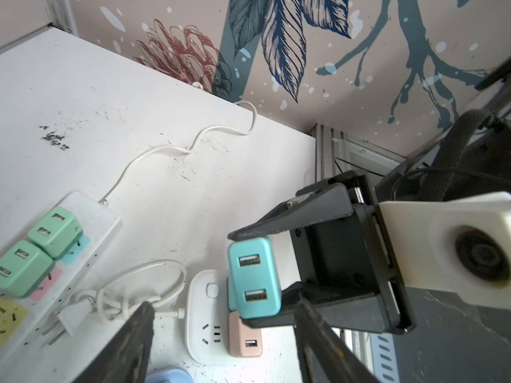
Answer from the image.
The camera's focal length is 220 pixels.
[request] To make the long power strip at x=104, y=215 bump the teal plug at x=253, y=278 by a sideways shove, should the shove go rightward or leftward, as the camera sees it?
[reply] rightward
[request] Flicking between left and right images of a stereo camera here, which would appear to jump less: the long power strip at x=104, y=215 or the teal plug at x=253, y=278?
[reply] the long power strip
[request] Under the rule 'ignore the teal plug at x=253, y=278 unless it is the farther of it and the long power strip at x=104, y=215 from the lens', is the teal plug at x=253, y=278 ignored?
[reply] yes
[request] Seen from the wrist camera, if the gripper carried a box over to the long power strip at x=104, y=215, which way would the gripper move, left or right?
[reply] left
